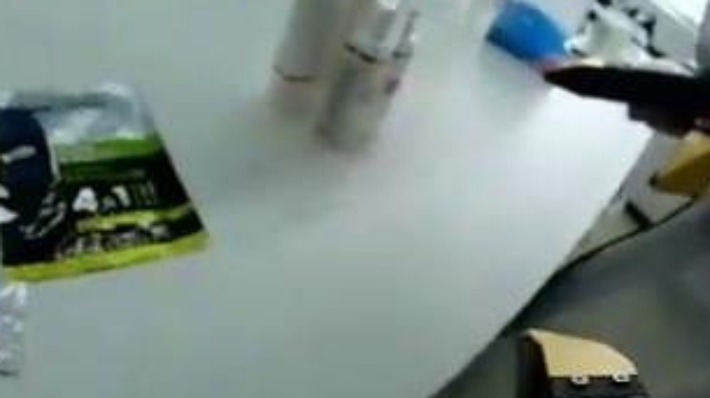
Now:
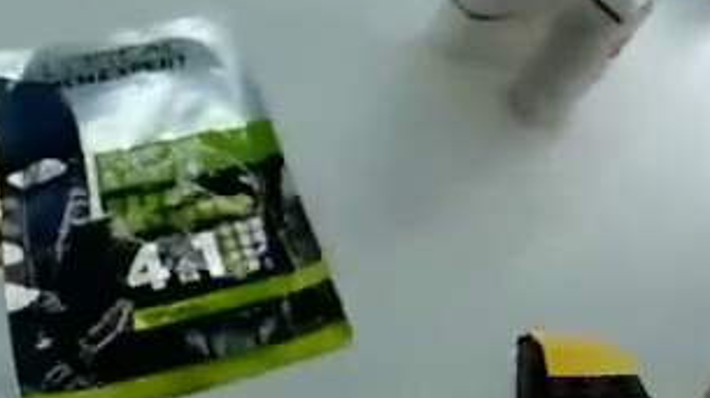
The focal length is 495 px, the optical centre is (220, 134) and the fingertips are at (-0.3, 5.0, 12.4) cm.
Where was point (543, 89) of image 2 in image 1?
[337, 120]
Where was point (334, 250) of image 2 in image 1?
[198, 198]
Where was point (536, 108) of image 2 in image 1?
[335, 135]
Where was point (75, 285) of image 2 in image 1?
[40, 210]
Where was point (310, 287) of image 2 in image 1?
[183, 215]
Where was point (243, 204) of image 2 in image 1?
[142, 174]
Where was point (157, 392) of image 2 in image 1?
[92, 266]
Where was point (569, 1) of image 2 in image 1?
[343, 58]
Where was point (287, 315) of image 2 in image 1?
[169, 227]
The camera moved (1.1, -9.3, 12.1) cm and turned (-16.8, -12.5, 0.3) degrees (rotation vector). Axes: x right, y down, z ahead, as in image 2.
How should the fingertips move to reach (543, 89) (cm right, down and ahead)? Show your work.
Match in image 1: (337, 120)
Lens distortion: noticeable, but triangulation still works here
Corrected for the turn = (337, 120) rotated by (16.8, 12.5, -0.3) degrees = (470, -40)
Shift in y = -40 − 89 = -129 px
Pixels from centre = -40 − 134 = -174 px
Depth = (focal length × move down − pixels from centre × move ahead) ÷ shift = (495 × (-9.3) − (-174) × 12.1) ÷ (-129) = (-4603.5 − (-2105.4)) ÷ (-129) = -2498.1 ÷ (-129) = 19.4 cm
Right of the camera ≈ 15.1 cm
Down from the camera ≈ -2.1 cm
Offset = (right, down, depth) − fingertips = (15.1, -2.1, 19.4) − (-0.3, 5.0, 12.4) = (15.4, -7.1, 7.0) cm
Between the fingers? no
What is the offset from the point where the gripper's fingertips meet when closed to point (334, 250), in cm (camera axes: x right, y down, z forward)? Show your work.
Match in image 1: (198, 198)
Lens distortion: small
Corrected for the turn = (198, 198) rotated by (16.8, 12.5, -0.3) degrees = (308, 51)
Shift in y = 51 − 250 = -199 px
Pixels from centre = 51 − 134 = -83 px
Depth = (focal length × move down − pixels from centre × move ahead) ÷ shift = (495 × (-9.3) − (-83) × 12.1) ÷ (-199) = (-4603.5 − (-1004.3)) ÷ (-199) = -3599.2 ÷ (-199) = 18.1 cm
Right of the camera ≈ 4.3 cm
Down from the camera ≈ 4.4 cm
Offset = (right, down, depth) − fingertips = (4.3, 4.4, 18.1) − (-0.3, 5.0, 12.4) = (4.6, -0.6, 5.7) cm
Between the fingers? no
